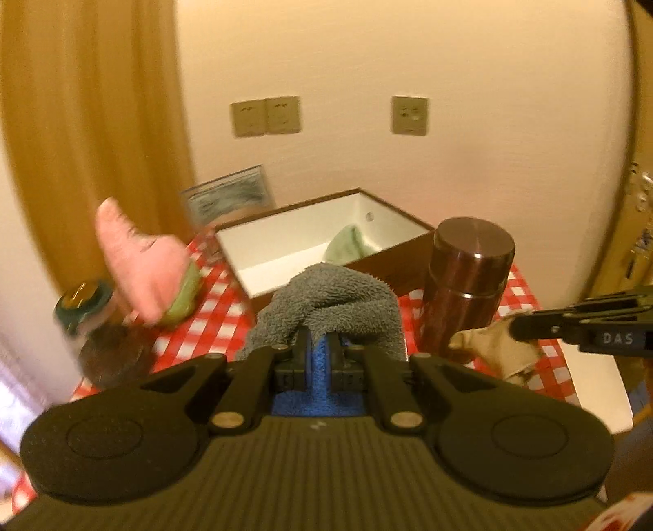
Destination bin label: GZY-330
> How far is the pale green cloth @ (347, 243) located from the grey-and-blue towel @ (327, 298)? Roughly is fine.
Approx. 44 centimetres.
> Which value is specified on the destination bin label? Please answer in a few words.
GZY-330
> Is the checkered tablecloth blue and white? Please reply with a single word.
No
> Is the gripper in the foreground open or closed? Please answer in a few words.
Closed on the towel
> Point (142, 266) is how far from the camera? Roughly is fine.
Approx. 44 centimetres.
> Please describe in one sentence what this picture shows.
A gripper holds a grey and blue towel above a table with a red and white checkered cloth, on which a box, a pink plush toy, a jar and a dark metallic cylindrical container are placed.
